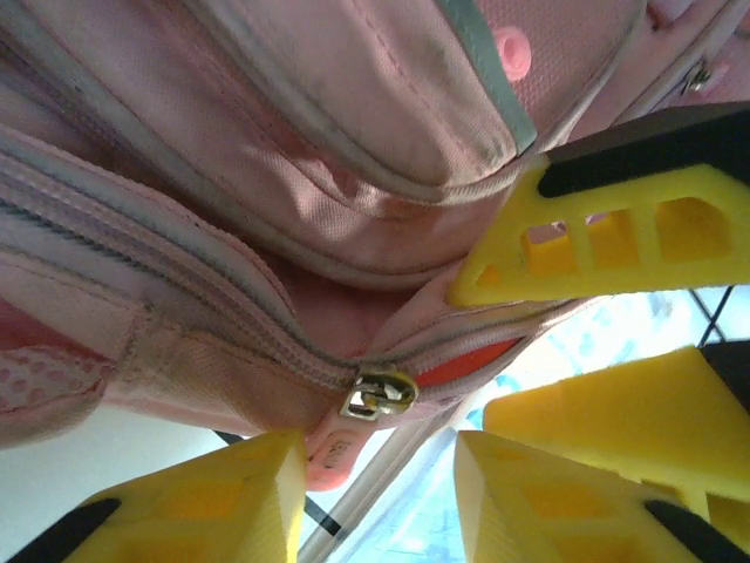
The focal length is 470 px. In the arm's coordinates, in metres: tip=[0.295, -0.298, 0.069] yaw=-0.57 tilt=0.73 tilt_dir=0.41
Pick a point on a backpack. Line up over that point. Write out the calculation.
Backpack: pixel (251, 190)
Spot straight below the gripper: (376, 451)
Error right in the image ≈ -0.025 m
Error up in the image ≈ 0.055 m
Image right, in the arm's axes = (cos(yaw), sin(yaw)) = (cos(-0.57), sin(-0.57)) = (0.842, -0.540)
Image up, in the arm's axes = (-sin(yaw), cos(yaw)) = (0.540, 0.842)
Move = error right × image right + error up × image up = -0.025 × (0.842, -0.540) + 0.055 × (0.540, 0.842) = (0.009, 0.060) m
Target = tip + move = (0.295, -0.298) + (0.009, 0.060) = (0.304, -0.238) m
Length of the move = √(0.009² + 0.060²) = 0.061 m
Lined up already (within 0.02 m)? 0.061 ≥ 0.02, so no
